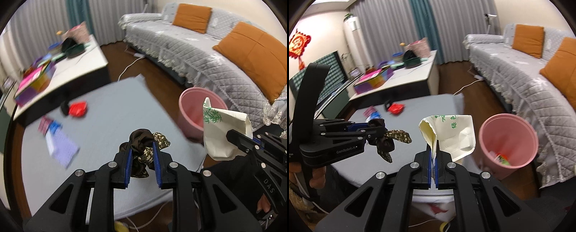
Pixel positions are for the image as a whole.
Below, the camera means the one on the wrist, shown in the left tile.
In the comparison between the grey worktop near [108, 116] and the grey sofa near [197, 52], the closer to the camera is the grey worktop.
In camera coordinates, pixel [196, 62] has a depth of 56.7 cm.
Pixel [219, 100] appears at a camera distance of 44.7 cm.
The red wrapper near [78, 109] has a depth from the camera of 35.2 cm.
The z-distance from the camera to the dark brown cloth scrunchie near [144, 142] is 11.1 cm.
